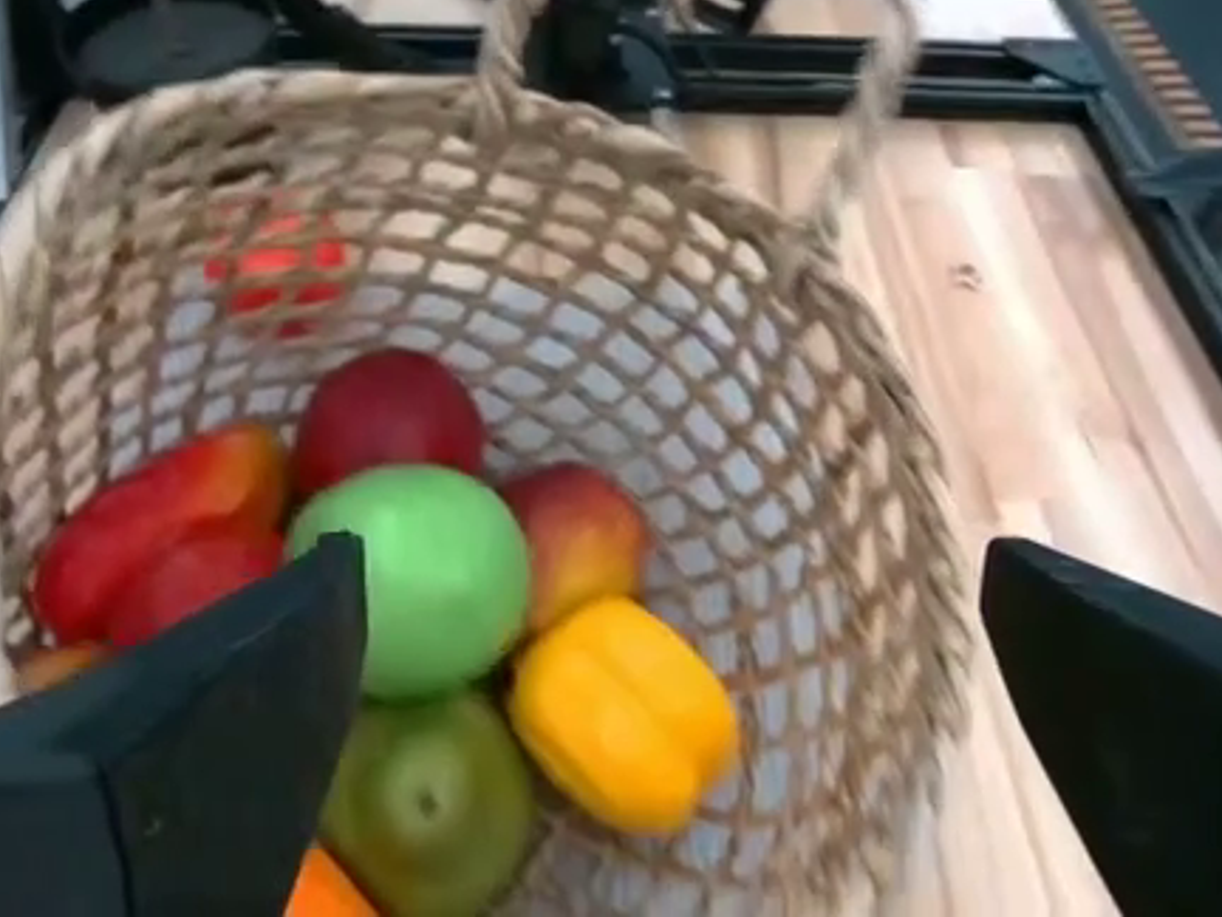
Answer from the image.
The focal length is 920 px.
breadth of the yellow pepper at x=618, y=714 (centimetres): 7.9
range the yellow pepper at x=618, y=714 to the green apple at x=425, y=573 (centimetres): 8.1
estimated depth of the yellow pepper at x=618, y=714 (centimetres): 30.7
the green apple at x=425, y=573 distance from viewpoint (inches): 11.4
